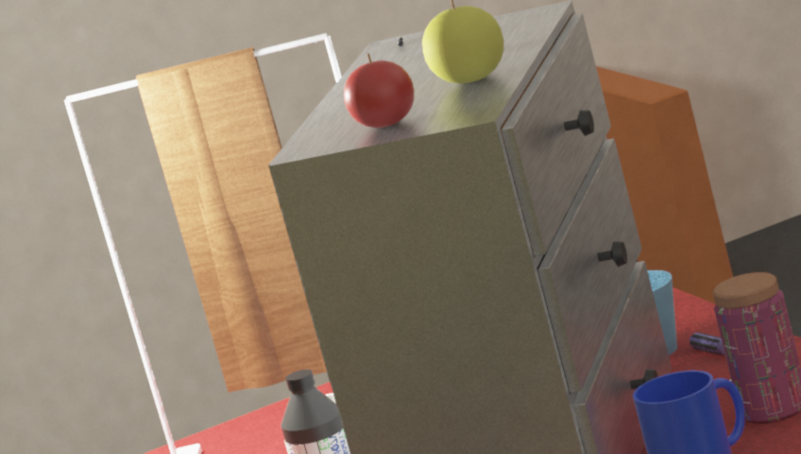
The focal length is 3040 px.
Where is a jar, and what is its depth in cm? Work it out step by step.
Pixel: (759, 346)
Edge pixels: (742, 275), (777, 421)
Size in the image = √((777 − 742)² + (421 − 275)²) = 150 px
Real size ≈ 15.9 cm
Distance = focal length × real size ÷ size in the image = 3040 × 15.9 ÷ 150 = 322.2 cm
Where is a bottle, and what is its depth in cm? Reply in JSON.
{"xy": [311, 419], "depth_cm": 326.6}
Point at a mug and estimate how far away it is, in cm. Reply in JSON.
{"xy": [687, 414], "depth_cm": 307.8}
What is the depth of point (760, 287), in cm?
321.4
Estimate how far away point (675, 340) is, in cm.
354.8
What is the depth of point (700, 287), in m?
6.194
